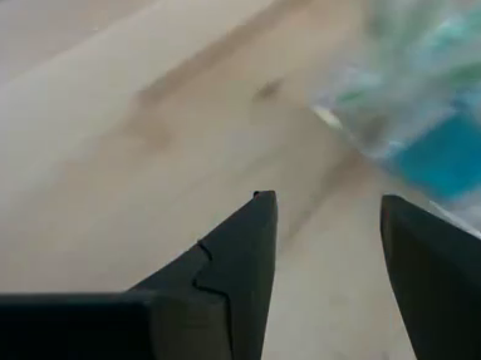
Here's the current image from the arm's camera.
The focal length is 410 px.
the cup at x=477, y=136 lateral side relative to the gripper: right
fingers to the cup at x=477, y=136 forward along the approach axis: 4.3 in
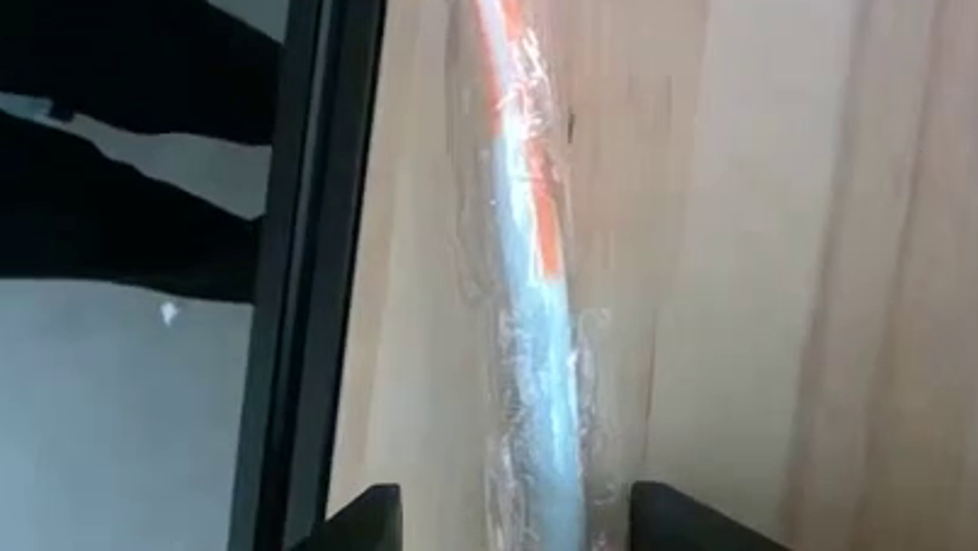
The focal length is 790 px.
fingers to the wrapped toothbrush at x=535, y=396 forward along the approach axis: 0.2 in
